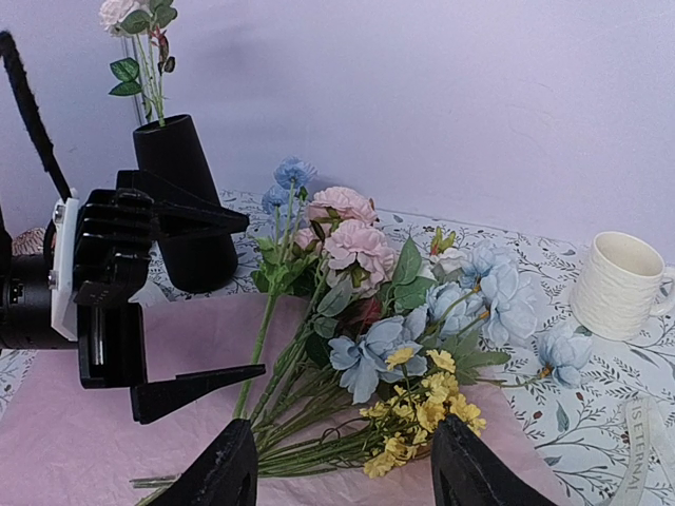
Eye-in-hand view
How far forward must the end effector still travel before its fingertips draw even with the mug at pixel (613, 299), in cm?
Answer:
17.3 cm
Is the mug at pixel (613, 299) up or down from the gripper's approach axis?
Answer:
down
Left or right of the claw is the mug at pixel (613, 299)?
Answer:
right
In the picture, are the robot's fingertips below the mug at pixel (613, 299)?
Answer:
yes
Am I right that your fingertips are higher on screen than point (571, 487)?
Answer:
yes
